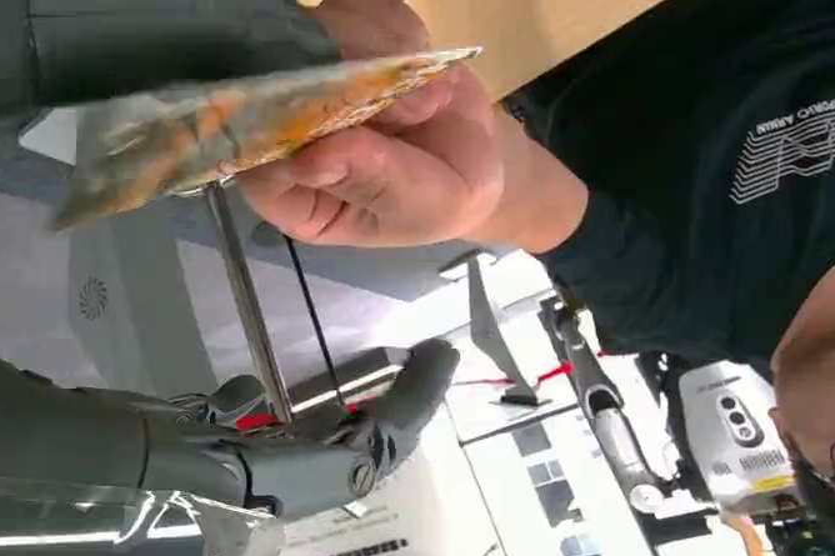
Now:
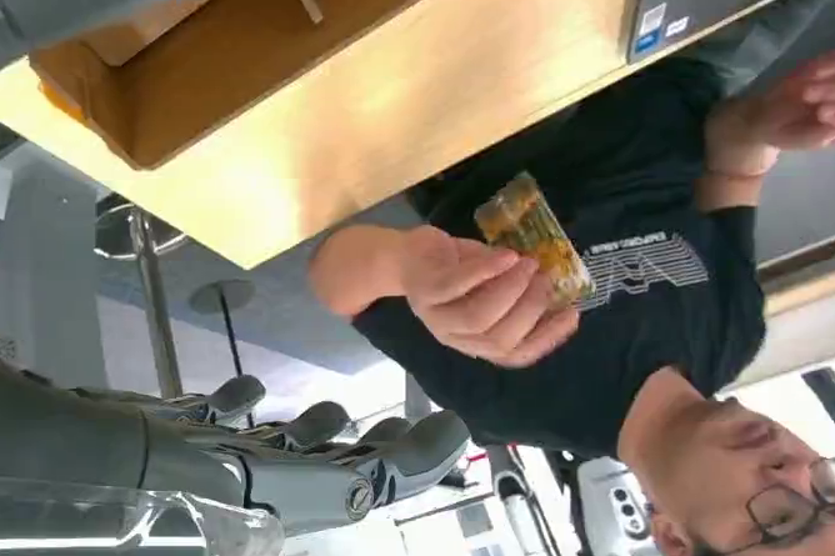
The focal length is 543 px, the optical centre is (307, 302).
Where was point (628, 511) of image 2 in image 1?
[737, 419]
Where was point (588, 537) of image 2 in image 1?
[690, 447]
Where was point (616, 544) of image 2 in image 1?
[724, 452]
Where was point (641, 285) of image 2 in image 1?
[823, 162]
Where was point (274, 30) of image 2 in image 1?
out of view
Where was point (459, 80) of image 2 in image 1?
out of view
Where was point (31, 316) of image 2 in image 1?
[118, 259]
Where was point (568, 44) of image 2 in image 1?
out of view
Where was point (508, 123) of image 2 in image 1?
out of view
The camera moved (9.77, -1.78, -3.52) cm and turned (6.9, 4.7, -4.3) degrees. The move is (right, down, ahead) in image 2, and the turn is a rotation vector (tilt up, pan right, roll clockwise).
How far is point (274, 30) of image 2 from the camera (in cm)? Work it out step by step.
Same point in image 1: out of view, so can't triangulate
Depth ≈ 21.3 cm
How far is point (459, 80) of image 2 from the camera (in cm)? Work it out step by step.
Same point in image 1: out of view, so can't triangulate
Depth ≈ 44.6 cm
